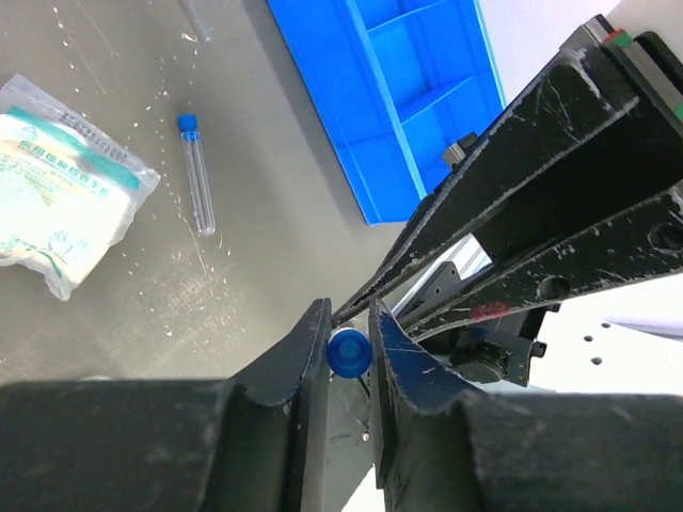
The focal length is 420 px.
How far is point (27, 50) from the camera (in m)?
0.246
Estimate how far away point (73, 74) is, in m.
0.261
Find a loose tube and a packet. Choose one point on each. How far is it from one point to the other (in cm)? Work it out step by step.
Loose tube: pixel (197, 176), depth ≈ 31.5 cm
Packet: pixel (64, 196), depth ≈ 22.6 cm
Gap across the image ≈ 5.0 cm
Depth gap = 31.5 - 22.6 = 8.9 cm
Total distance = √(gap across the image² + depth gap²) = √(5.0² + 8.9²) = 10.2 cm
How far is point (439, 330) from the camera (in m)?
0.151
